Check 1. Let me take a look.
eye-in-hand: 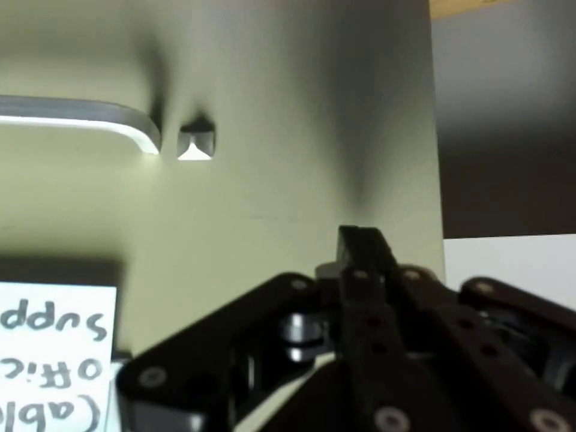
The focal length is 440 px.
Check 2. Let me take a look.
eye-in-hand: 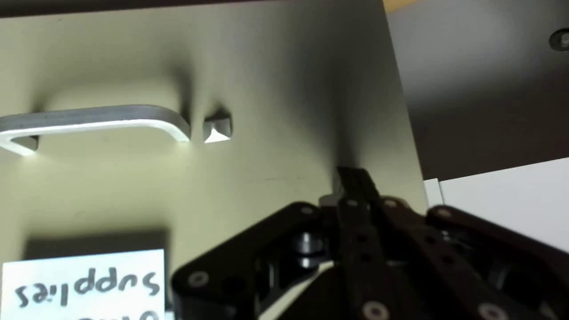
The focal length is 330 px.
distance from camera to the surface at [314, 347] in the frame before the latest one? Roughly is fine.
About 125 mm
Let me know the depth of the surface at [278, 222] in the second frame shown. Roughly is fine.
About 111 mm
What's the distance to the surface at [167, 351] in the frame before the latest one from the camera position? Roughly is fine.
About 92 mm
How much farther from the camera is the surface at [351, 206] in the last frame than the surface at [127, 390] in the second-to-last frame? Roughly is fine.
44 mm
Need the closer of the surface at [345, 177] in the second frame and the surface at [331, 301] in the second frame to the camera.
The surface at [331, 301] in the second frame
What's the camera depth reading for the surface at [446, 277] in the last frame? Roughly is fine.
About 81 mm
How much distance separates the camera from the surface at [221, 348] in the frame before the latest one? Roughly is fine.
About 93 mm
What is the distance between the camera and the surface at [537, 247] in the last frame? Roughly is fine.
About 101 mm
